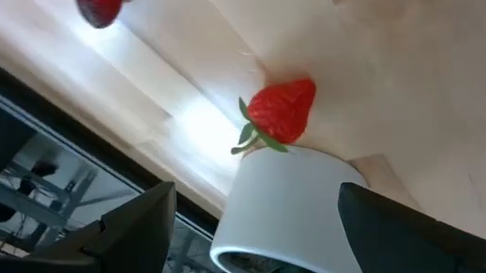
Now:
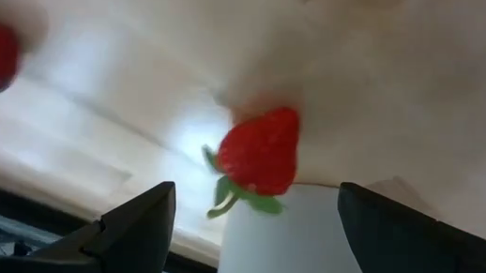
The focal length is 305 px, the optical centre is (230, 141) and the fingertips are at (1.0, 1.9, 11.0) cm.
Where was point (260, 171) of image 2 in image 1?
[279, 122]
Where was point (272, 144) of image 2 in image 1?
[292, 103]
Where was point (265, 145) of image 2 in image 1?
[286, 104]
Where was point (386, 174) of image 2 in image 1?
[372, 149]
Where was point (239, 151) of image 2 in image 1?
[266, 105]
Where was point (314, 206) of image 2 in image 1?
[312, 167]
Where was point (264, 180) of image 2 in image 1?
[281, 129]
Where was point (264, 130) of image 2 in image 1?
[287, 93]
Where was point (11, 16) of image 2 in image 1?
out of view
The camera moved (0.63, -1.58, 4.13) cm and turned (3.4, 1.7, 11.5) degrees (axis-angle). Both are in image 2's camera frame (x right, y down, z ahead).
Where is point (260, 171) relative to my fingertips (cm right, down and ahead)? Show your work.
Same point in image 1: (279, 122)
Lens distortion: small
With the camera's turn undone = (279, 122) rotated by (-3.4, -1.7, -11.5) degrees = (267, 132)
Shift in y = 132 - 171 = -39 px
Pixels from centre = 132 - 141 = -9 px
Depth = (focal length × move down - pixels from centre × move ahead) / shift = (305 × (-1.58) - (-9) × 4.13) / (-39) = (-481.9 - (-37.17)) / (-39) = -444.73 / (-39) = 11.4 cm
Right of the camera = (x - centre x) × depth / focal length = (260 - 230) × 11.4 / 305 = 1.1 cm
Down from the camera = (y - centre y) × depth / focal length = (171 - 141) × 11.4 / 305 = 1.1 cm
From the fingertips = (right, down, depth) - fingertips = (1.1, 1.1, 11.4) - (1.0, 1.9, 11.0) = (0.1, -0.8, 0.4) cm
Between the fingers? maybe
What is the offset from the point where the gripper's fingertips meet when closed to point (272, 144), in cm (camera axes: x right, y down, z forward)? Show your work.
Same point in image 1: (292, 103)
Lens distortion: small
With the camera's turn undone = (292, 103) rotated by (-3.4, -1.7, -11.5) degrees = (275, 111)
Shift in y = 111 - 144 = -33 px
Pixels from centre = 111 - 141 = -30 px
Depth = (focal length × move down - pixels from centre × move ahead) / shift = (305 × (-1.58) - (-30) × 4.13) / (-33) = (-481.9 - (-123.9)) / (-33) = -358 / (-33) = 10.8 cm
Right of the camera = (x - centre x) × depth / focal length = (272 - 230) × 10.8 / 305 = 1.5 cm
Down from the camera = (y - centre y) × depth / focal length = (144 - 141) × 10.8 / 305 = 0.1 cm
From the fingertips = (right, down, depth) - fingertips = (1.5, 0.1, 10.8) - (1.0, 1.9, 11.0) = (0.5, -1.8, -0.2) cm
Between the fingers? maybe
